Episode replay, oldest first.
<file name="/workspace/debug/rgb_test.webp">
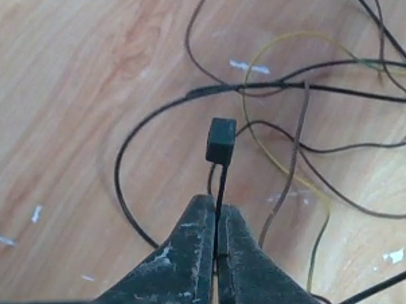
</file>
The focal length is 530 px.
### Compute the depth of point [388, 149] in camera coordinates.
310 mm

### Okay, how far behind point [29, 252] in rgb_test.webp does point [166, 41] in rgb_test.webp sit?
68 mm

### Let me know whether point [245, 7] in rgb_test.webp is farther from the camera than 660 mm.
No

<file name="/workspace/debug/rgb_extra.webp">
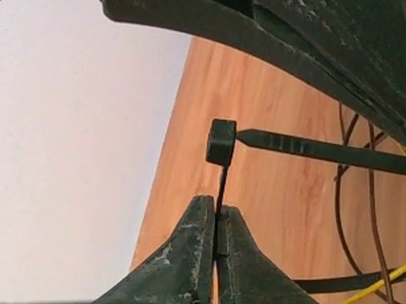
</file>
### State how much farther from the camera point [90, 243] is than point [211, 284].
569 mm

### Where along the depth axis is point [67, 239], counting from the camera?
645 mm

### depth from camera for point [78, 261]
642 mm

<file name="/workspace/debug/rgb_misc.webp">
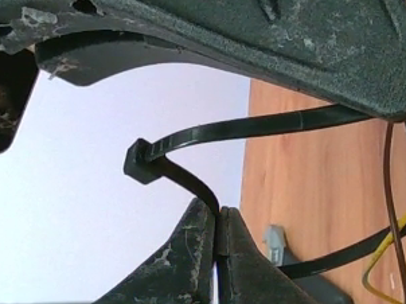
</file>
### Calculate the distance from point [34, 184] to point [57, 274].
112 mm

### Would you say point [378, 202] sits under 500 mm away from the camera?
Yes

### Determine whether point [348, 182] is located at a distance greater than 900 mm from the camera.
No

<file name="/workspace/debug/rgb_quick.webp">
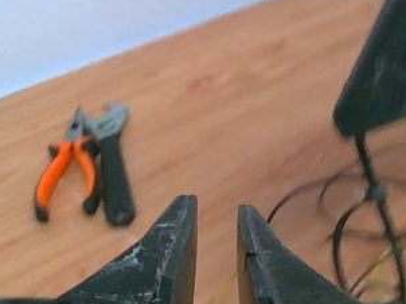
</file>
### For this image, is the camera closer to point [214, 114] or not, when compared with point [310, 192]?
No

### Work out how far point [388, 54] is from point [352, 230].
222 mm

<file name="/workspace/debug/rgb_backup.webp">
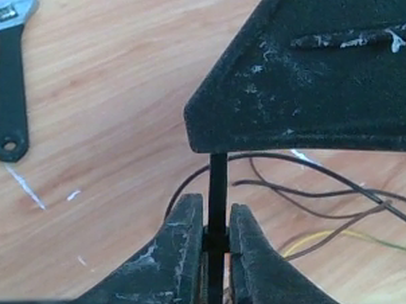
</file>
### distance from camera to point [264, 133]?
123 mm

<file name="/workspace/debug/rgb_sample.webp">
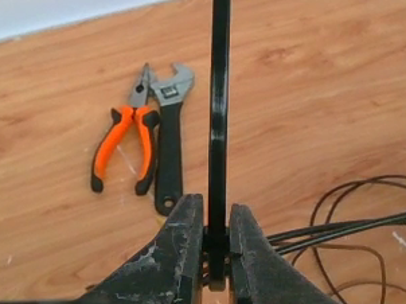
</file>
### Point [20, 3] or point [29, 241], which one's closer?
Point [29, 241]

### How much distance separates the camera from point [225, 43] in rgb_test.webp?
344 mm

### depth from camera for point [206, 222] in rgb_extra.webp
123 mm

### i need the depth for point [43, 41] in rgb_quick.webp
656 mm

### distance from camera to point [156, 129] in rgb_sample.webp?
514 mm

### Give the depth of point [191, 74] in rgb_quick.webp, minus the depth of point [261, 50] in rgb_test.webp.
284 mm

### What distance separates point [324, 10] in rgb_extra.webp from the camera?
118 mm

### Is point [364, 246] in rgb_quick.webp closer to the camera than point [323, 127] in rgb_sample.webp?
Yes

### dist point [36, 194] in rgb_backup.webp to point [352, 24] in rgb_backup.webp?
270 mm

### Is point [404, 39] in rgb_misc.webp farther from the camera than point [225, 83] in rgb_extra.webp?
No

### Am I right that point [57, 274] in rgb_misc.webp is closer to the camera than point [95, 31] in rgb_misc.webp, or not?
No

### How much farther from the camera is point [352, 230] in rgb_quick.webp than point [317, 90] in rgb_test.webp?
61 mm

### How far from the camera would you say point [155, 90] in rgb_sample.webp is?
537 mm

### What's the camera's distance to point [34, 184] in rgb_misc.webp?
643 mm

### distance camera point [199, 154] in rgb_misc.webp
700 mm

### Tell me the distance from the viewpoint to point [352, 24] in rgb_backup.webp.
107 mm

